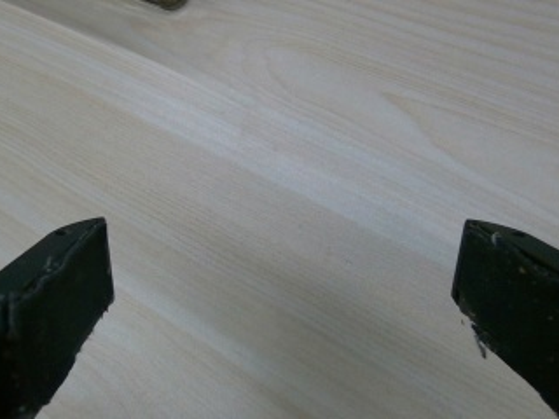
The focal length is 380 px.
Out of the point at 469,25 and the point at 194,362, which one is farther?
the point at 469,25

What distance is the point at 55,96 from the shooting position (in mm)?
213

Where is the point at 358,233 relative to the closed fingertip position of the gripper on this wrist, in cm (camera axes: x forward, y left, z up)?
(6.5, -3.6, -0.4)

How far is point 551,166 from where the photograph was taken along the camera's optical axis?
0.601 ft

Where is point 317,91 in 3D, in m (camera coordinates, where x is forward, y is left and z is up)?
(0.204, -0.020, 0.063)

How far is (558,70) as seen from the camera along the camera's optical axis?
200mm

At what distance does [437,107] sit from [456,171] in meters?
0.036

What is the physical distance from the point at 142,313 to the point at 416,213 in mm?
134

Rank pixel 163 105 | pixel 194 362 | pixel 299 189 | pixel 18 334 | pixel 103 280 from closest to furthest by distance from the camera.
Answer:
pixel 18 334 < pixel 103 280 < pixel 194 362 < pixel 299 189 < pixel 163 105

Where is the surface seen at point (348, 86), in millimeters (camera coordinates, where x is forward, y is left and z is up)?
(204, -36, 65)

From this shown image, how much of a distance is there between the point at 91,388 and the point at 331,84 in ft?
0.615

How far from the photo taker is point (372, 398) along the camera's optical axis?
15.5cm

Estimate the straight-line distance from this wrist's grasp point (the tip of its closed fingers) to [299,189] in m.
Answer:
0.076

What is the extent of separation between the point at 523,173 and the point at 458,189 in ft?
0.099

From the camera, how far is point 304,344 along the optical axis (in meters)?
0.162

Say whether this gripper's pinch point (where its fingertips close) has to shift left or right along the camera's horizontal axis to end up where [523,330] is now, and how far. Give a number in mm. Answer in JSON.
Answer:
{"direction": "right", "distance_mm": 47}

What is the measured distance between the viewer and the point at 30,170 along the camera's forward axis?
19.8 centimetres

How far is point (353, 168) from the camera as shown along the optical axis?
18.8 cm

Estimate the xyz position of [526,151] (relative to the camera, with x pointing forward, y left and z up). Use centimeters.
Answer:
(18.7, -11.5, 2.7)

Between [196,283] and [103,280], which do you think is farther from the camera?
[196,283]

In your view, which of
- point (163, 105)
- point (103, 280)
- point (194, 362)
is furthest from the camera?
point (163, 105)

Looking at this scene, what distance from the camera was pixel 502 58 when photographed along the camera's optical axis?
0.670 ft

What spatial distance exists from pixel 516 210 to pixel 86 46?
0.824ft

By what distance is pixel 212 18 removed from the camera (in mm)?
226

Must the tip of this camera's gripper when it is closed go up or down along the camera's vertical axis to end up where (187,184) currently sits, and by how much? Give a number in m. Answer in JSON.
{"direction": "up", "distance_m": 0.019}

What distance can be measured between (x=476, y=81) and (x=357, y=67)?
0.060 meters

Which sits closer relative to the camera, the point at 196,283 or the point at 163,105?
the point at 196,283
